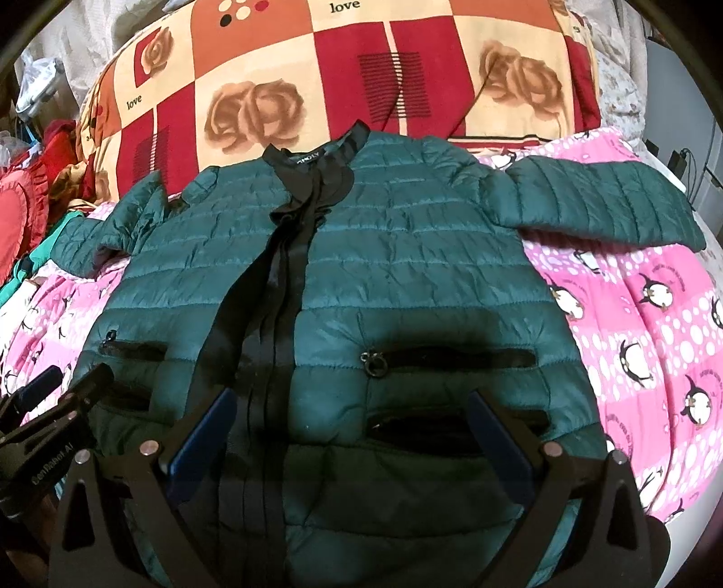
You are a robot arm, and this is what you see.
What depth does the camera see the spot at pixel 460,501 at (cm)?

10 centimeters

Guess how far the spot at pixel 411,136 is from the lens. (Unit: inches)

15 inches

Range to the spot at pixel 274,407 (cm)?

15 centimeters

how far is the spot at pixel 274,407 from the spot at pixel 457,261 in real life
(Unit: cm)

17 centimeters

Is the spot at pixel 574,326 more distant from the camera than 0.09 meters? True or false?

true

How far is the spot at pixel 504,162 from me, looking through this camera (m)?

0.34 meters

